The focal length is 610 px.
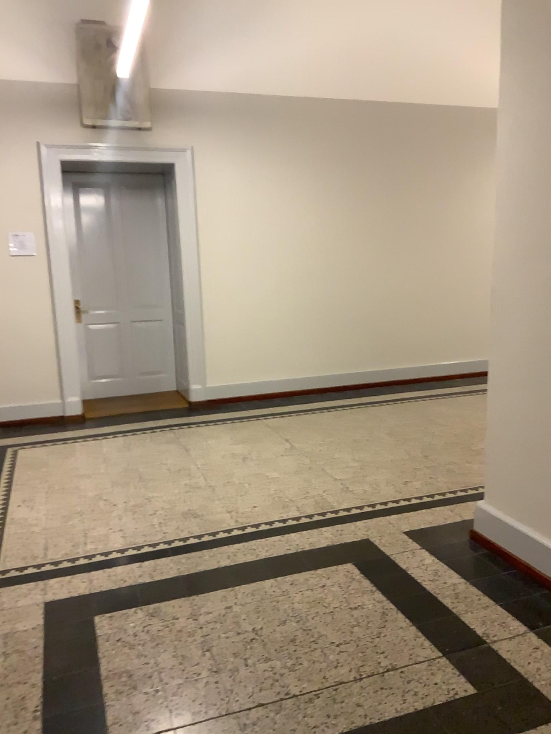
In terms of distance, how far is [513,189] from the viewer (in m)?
2.74

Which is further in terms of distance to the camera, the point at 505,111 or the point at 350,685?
the point at 505,111

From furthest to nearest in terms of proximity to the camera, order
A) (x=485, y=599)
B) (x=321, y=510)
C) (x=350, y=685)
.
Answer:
(x=321, y=510) → (x=485, y=599) → (x=350, y=685)

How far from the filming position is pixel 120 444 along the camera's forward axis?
4887 millimetres

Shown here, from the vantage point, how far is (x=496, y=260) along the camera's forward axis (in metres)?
2.90

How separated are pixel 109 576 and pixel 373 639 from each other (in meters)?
1.28

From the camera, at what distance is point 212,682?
2.14 metres

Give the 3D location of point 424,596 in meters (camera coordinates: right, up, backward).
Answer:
(0.65, -1.03, -2.66)

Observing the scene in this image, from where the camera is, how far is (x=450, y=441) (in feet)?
15.7

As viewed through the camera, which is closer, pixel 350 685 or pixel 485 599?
pixel 350 685

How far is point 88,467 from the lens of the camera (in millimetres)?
4391

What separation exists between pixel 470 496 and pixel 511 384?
1123 millimetres

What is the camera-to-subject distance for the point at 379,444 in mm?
4746

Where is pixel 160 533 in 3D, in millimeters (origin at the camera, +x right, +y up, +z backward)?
(-618, -950, -3332)

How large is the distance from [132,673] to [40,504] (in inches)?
72.6

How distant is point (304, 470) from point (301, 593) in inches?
61.5

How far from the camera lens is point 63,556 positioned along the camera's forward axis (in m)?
3.09

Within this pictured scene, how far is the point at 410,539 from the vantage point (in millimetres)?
3197

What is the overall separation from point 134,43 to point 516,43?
2.41 m

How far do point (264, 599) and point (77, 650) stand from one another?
2.56 ft

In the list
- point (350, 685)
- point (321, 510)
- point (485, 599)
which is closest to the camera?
point (350, 685)

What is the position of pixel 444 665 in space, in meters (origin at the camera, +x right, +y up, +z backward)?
(0.62, -1.11, -2.22)
